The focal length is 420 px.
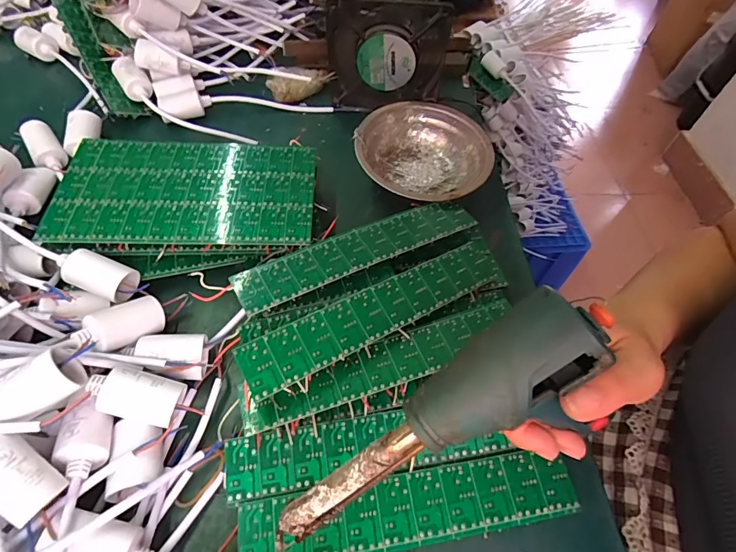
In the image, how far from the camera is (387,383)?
0.907 feet

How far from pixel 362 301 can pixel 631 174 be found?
191.1 cm

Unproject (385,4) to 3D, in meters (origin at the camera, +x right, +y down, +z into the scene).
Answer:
(0.016, -0.258, 0.393)

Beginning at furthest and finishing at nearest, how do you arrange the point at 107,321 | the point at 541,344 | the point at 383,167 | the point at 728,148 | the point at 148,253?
the point at 728,148
the point at 383,167
the point at 148,253
the point at 107,321
the point at 541,344

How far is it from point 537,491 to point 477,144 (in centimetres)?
30.3

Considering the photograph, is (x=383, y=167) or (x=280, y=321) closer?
(x=280, y=321)

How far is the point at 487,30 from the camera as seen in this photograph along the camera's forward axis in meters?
0.772

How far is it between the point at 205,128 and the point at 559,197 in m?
0.829

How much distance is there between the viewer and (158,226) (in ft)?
1.060

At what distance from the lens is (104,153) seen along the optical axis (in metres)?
0.360

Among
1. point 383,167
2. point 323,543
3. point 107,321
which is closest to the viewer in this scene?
point 323,543

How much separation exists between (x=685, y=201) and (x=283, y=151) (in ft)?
5.105

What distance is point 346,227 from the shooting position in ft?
1.352

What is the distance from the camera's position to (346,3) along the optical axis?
1.252ft

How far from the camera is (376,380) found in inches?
10.97

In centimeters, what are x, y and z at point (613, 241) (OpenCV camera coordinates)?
(88.3, -12.4, 149.7)

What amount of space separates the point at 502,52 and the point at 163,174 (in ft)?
2.155

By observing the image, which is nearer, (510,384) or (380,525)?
(510,384)

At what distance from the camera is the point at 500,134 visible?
0.827 meters

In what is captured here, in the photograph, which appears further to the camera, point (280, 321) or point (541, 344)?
point (280, 321)

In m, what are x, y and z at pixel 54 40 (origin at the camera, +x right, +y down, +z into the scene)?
(-0.373, -0.281, 0.496)

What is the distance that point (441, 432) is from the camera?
0.596ft

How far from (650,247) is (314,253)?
5.126ft
